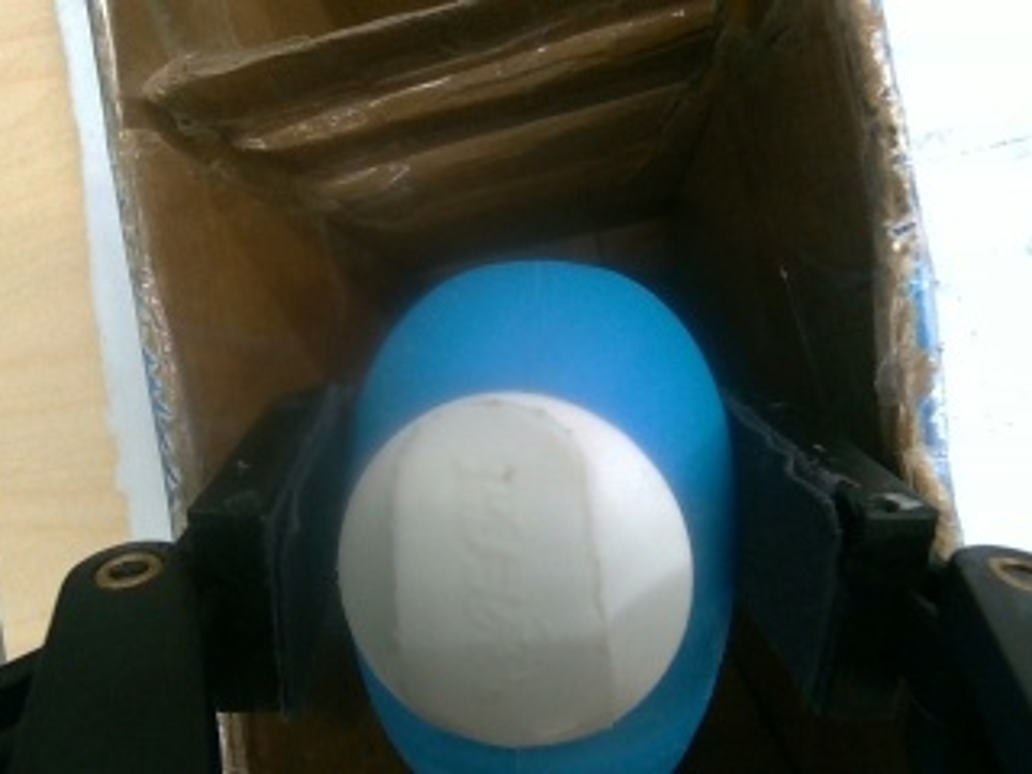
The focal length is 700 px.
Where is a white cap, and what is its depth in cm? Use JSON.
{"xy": [517, 543], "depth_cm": 7.0}
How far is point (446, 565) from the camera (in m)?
0.071
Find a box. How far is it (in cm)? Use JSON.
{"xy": [369, 143], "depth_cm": 14.2}
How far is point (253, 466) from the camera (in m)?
0.081
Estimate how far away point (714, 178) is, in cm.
14.9
